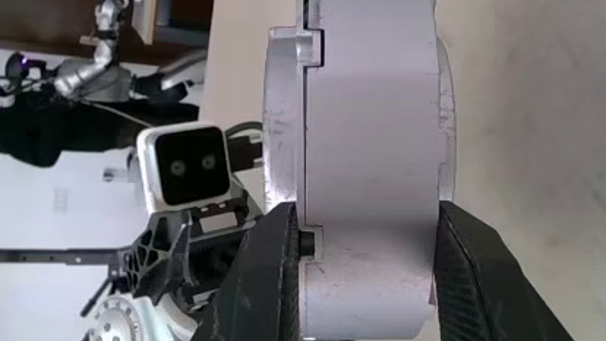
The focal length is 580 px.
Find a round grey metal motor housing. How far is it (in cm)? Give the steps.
Pixel: (360, 142)
Endpoints: (265, 147), (454, 147)
Size in pixels = 454 - 265 = 189 px
True size ~ 3.1 cm
Distance from the camera = focal length * true size / size in pixels = 580 * 3.1 / 189 = 9.5 cm
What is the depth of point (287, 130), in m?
0.10
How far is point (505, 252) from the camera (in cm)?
8.1
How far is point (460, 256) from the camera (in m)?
0.08
